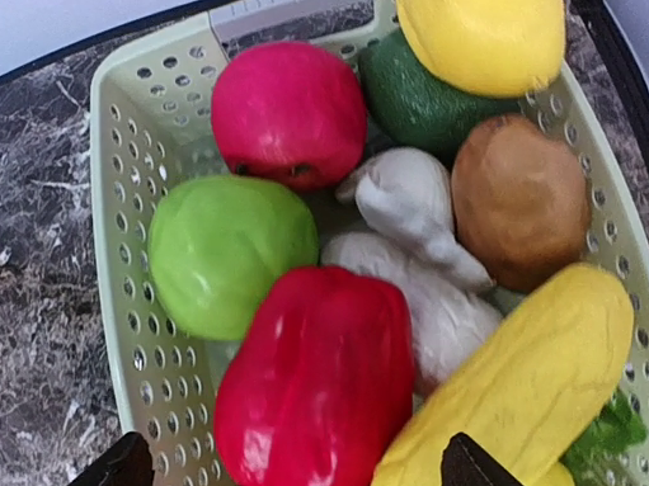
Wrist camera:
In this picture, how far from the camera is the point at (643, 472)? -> 13.8 centimetres
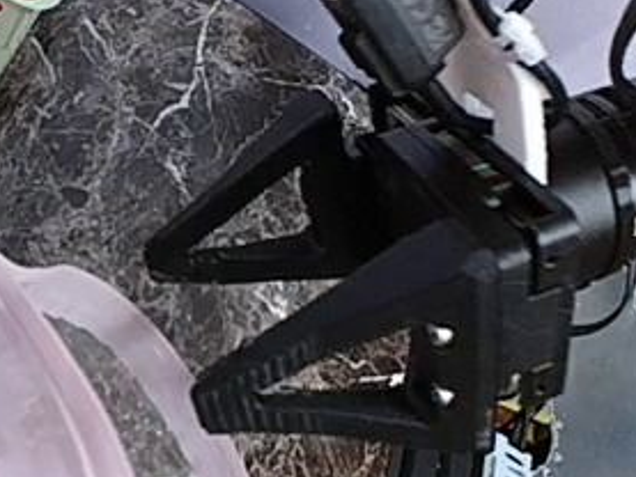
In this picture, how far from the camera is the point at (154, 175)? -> 48.0 centimetres
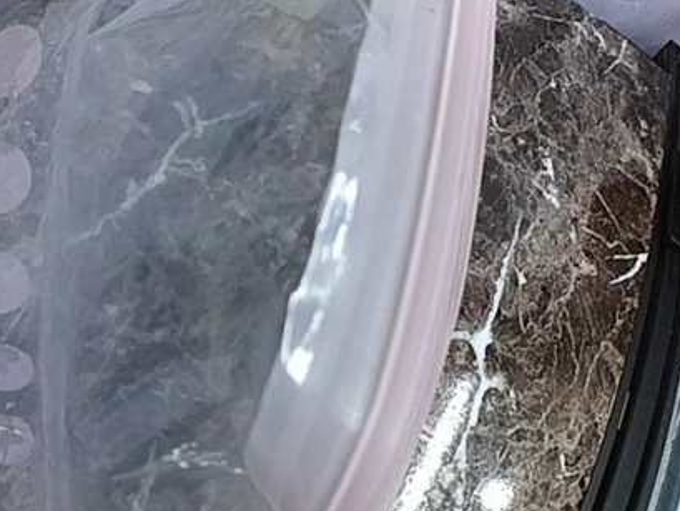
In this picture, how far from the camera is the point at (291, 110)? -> 30.9 centimetres
